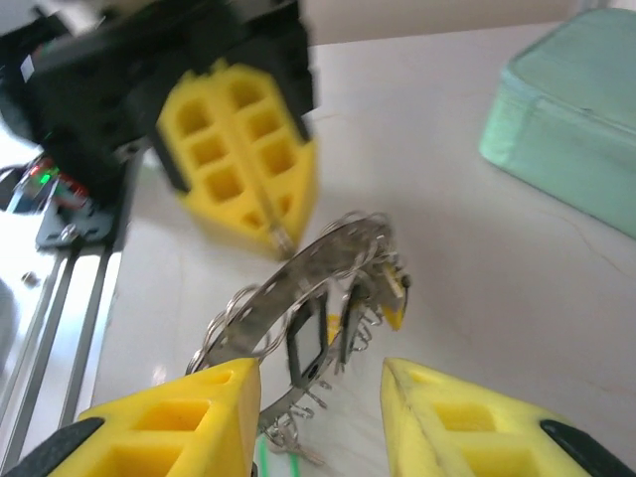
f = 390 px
Taking depth into account, the surface at column 438, row 343 and the surface at column 394, row 218 are 12.6 cm apart.
The range from the camera to the surface at column 40, row 285 is 32.6 cm.
The distance of the surface at column 494, row 314 from the surface at column 27, row 338 is about 35.8 cm.
The surface at column 438, row 343 sits 28.5 cm from the camera.
Checking the surface at column 494, row 314 against the surface at column 387, row 393, the farther from the camera turns out to be the surface at column 494, row 314.
Measured from the camera, the closer of the surface at column 27, row 338 and the surface at column 423, row 159 is the surface at column 27, row 338.
The real-world distance between the surface at column 40, row 285 and the surface at column 423, row 159 is approximately 38.1 cm.
